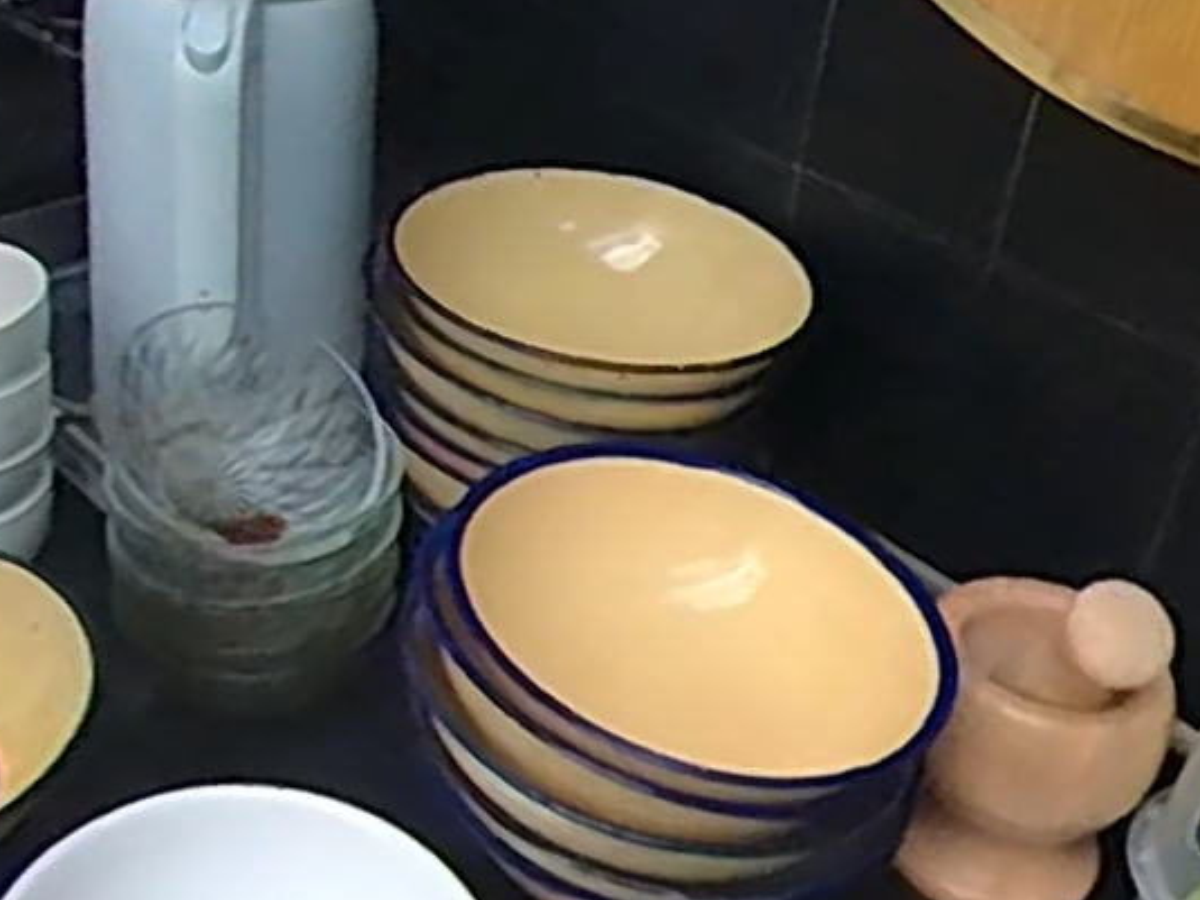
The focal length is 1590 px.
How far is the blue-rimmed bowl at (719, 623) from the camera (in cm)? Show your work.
Endpoints: (446, 519), (934, 734)
True size ≈ 20.1 cm
Size in the image = √((934 − 446)² + (734 − 519)²) = 533 px
Distance from the camera = focal length × true size / size in the image = 1590 × 20.1 / 533 = 60.0 cm
